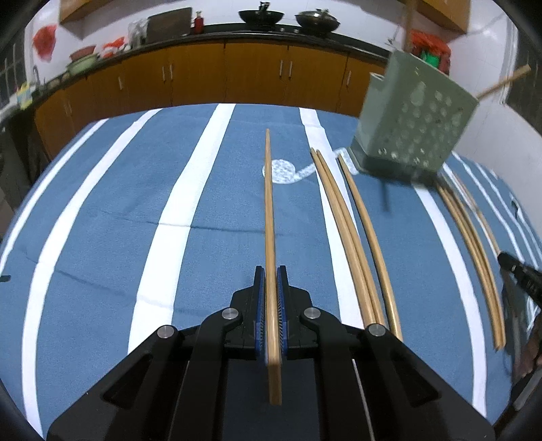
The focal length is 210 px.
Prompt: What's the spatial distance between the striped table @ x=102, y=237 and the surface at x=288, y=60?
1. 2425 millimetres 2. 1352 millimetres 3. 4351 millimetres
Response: 2

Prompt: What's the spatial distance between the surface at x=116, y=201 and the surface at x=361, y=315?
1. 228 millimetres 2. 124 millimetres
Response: 1

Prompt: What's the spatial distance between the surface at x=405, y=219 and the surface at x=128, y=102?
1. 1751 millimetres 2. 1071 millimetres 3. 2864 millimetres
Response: 1

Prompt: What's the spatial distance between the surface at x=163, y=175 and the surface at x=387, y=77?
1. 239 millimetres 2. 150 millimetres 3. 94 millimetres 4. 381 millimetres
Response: 1

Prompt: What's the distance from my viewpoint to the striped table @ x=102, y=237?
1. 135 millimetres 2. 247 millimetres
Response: 1

